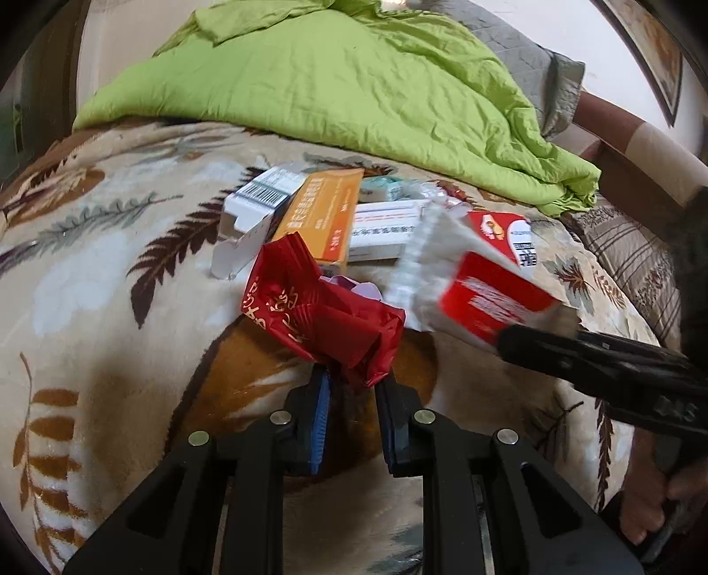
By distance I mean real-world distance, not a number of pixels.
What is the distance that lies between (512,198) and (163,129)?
0.693 m

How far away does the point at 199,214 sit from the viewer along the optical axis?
18.3 cm

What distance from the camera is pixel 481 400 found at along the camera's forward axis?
0.141m

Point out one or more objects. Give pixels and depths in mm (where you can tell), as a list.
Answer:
- leaf-print blanket [110, 309]
- green duvet [354, 79]: 405 mm
- crumpled red wrapper [327, 319]: 103 mm
- orange box [322, 217]: 167 mm

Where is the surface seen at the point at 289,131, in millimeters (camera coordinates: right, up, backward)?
(-104, 269, -383)

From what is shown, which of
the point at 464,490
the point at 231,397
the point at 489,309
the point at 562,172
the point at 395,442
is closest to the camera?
the point at 464,490

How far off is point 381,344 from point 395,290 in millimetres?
60

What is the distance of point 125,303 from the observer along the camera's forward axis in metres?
0.110

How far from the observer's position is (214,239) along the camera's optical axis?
0.176 metres

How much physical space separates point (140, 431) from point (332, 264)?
12.8cm

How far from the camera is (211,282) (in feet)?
0.487

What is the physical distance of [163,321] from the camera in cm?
11.7

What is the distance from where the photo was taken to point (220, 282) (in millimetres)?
151

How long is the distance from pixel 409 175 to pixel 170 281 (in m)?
0.373

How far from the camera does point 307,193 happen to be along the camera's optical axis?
0.190 meters

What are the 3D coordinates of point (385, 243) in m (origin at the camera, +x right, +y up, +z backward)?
(0.023, 0.037, -0.193)

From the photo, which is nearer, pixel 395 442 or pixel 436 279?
pixel 395 442

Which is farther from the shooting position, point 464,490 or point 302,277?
point 302,277
